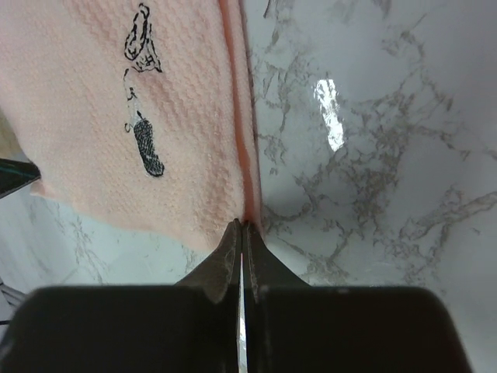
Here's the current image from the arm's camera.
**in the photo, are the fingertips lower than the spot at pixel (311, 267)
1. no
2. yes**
1

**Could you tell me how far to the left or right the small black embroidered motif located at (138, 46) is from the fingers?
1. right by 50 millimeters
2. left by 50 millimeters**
2

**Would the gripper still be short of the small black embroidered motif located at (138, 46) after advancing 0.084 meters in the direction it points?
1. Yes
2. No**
2

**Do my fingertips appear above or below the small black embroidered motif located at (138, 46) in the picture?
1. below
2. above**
1

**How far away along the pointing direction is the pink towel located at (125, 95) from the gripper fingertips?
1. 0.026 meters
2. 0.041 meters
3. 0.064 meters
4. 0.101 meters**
3

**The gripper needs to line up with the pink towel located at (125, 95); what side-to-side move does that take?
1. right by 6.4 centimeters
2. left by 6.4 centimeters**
2

